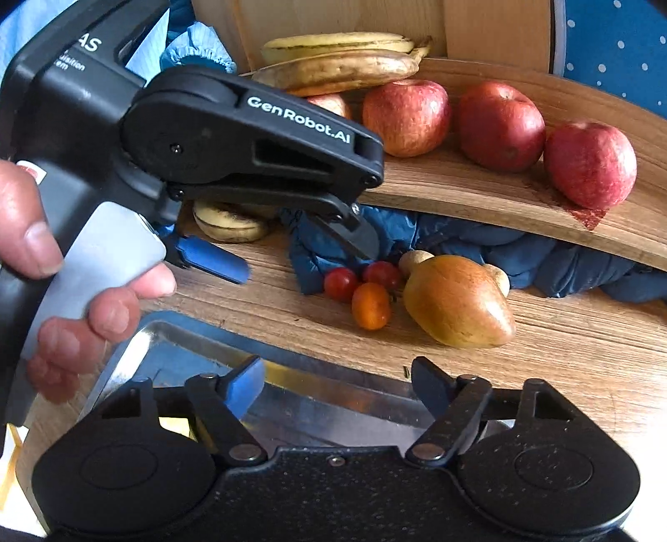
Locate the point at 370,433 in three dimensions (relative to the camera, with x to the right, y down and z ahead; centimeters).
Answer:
(1.9, 8.4, 16.4)

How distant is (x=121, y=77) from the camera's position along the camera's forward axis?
0.061 meters

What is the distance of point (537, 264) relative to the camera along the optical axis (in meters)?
0.194

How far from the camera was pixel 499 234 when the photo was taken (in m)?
0.191

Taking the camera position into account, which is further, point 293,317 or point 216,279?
point 216,279

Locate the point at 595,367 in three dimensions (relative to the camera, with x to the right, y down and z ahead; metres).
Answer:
(0.179, 0.057, 0.155)

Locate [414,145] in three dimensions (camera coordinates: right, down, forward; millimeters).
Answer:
(54, -98, 197)

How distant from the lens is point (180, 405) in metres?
0.076

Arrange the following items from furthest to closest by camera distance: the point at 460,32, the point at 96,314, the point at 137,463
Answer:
the point at 460,32
the point at 96,314
the point at 137,463

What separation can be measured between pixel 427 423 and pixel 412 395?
19 millimetres

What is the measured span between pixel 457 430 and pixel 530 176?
203mm

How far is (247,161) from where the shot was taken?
8.8 cm

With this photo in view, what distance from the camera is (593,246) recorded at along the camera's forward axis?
15.2 cm

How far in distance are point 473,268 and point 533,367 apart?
81mm

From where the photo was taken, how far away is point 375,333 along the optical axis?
0.208m

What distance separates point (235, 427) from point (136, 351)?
0.211 metres

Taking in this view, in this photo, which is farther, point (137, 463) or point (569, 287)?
point (569, 287)

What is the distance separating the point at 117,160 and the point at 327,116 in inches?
2.76

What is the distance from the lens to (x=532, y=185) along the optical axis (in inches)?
7.09

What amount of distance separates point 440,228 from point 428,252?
0.024 meters

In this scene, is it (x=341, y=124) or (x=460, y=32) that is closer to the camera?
(x=341, y=124)

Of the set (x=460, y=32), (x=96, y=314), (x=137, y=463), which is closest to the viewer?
(x=137, y=463)

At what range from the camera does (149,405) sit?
0.067 metres
